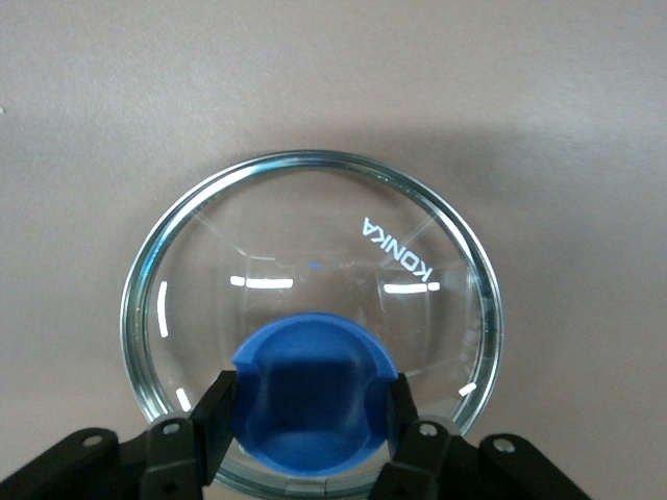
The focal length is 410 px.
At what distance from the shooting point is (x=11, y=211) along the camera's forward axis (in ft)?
0.607

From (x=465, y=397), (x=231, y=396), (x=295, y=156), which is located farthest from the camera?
(x=465, y=397)

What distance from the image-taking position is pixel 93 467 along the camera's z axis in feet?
0.324

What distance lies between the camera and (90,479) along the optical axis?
9.8cm

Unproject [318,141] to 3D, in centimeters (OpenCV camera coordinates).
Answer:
(-0.8, -5.1, 18.3)

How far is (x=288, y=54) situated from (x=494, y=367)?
168 mm

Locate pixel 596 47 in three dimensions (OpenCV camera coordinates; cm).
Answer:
(11.5, -9.2, 17.7)

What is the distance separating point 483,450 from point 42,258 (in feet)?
0.672

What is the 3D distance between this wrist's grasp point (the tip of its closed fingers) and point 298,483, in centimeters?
5.9

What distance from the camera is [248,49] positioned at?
171 mm

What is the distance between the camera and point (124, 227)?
18.9 cm

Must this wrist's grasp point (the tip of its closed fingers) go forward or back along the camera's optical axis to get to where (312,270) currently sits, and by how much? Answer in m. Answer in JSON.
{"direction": "forward", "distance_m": 0.024}

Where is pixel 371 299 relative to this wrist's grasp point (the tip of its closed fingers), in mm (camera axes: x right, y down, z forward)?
(27, -41, 27)

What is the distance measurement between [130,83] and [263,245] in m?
0.090

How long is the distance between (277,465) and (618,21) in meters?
0.229

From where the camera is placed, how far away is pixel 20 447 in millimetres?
218

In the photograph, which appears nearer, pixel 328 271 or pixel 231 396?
pixel 231 396

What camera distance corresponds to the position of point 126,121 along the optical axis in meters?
0.177

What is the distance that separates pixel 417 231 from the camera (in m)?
0.185

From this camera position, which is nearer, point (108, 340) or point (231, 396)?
point (231, 396)

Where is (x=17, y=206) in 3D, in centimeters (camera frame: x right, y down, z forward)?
(-14.7, -2.2, 18.5)

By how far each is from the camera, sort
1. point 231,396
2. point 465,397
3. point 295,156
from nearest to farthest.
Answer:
point 231,396 → point 295,156 → point 465,397

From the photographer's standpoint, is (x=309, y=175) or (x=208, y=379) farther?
(x=208, y=379)

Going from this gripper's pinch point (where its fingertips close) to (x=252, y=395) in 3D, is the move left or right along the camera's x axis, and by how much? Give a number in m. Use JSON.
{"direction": "left", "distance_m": 0.019}

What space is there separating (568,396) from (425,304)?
10.9 cm

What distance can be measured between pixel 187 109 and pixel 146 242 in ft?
0.199

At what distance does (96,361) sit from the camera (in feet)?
0.678
